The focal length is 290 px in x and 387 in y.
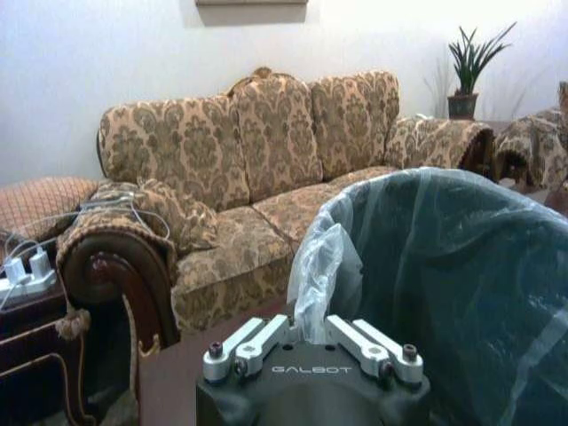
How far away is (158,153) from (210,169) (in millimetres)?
296

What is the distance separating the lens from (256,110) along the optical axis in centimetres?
186.8

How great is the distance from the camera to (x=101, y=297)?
1.077m

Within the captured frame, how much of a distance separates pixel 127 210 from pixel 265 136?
961 millimetres

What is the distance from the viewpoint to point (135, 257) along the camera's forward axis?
1.094m

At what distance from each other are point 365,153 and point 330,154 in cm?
29.5

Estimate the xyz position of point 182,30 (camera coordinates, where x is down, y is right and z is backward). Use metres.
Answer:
(-0.893, -0.681, -1.857)

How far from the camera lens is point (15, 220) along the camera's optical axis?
48.17 inches

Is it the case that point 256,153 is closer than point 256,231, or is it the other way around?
point 256,231

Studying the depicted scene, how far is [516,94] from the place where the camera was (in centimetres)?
311.5

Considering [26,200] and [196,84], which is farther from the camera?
[196,84]

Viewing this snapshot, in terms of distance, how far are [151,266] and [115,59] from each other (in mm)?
1159

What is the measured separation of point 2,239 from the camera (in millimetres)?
1207

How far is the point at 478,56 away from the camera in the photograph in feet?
8.733

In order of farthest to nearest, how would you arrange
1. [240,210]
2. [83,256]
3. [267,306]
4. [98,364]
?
[240,210] → [98,364] → [83,256] → [267,306]

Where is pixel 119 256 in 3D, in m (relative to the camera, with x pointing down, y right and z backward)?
(0.116, -0.628, -1.069)

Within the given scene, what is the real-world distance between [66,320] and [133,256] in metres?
0.277

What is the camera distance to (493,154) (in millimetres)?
1809

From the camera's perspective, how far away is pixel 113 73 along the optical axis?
1736 mm

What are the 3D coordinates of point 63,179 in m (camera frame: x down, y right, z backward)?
(-0.136, -1.174, -1.497)

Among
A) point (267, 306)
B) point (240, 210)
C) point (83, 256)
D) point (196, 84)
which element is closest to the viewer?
point (267, 306)

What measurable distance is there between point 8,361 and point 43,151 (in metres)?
0.982

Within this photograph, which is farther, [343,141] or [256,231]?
[343,141]
